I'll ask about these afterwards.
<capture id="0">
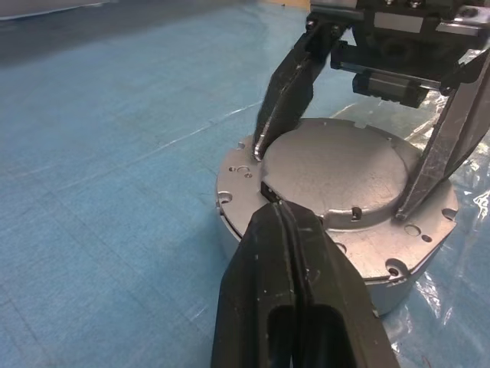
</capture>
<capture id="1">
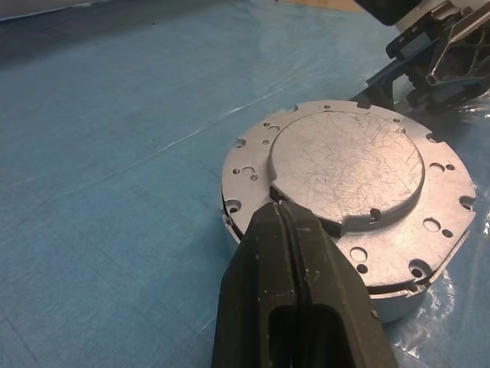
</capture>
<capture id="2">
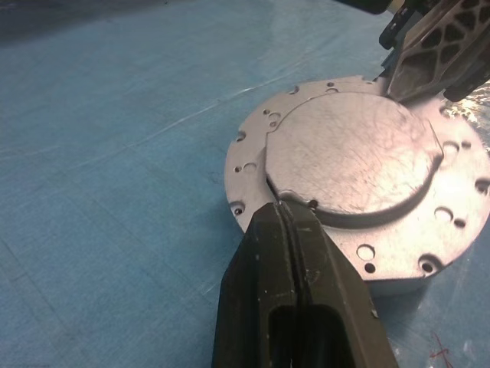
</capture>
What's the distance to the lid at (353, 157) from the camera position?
110 millimeters or so.

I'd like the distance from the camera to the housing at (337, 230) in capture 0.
Around 105 millimeters.

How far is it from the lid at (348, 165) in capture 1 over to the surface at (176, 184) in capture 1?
Around 98 millimeters.

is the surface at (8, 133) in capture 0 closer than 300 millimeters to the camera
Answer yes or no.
yes

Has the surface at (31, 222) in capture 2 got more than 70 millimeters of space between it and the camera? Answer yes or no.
yes

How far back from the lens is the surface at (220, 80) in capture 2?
Its depth is about 250 millimeters.

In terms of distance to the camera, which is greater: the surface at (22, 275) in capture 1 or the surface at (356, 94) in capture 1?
the surface at (356, 94) in capture 1

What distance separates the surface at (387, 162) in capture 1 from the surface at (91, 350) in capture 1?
The distance is about 132 millimeters.

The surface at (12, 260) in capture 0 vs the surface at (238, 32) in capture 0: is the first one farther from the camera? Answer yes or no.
no

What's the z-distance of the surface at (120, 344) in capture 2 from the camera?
Looks like 107 millimeters.

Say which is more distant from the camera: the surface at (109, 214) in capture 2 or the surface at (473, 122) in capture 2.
It's the surface at (473, 122) in capture 2.

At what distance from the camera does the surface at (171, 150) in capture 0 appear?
Around 201 millimeters.

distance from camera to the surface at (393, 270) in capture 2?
The camera is 90 millimeters from the surface at (393, 270) in capture 2.

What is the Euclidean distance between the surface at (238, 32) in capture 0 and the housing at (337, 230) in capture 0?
roughly 381 millimeters

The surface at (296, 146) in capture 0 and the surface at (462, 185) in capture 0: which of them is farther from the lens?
I think the surface at (462, 185) in capture 0.

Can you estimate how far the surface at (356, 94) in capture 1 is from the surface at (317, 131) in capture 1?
The distance is about 152 millimeters.

